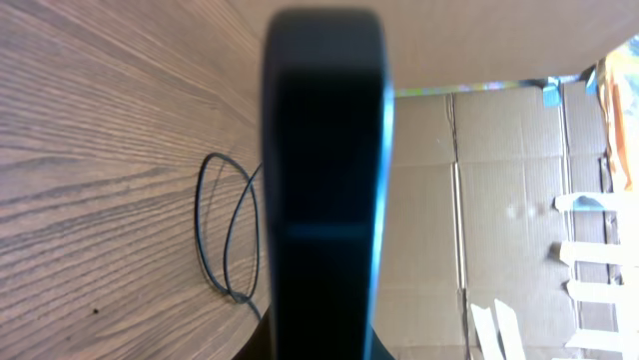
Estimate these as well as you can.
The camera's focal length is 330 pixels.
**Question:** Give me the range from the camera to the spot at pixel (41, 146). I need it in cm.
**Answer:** 19.0 centimeters

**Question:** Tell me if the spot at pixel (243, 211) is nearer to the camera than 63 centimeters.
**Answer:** yep

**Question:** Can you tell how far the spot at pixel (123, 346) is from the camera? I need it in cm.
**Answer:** 24.0 centimeters

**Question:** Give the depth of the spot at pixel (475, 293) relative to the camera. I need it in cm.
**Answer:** 97.9 centimeters

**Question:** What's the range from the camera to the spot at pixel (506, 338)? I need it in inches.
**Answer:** 37.9 inches

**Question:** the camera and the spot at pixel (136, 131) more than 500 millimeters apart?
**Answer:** nope

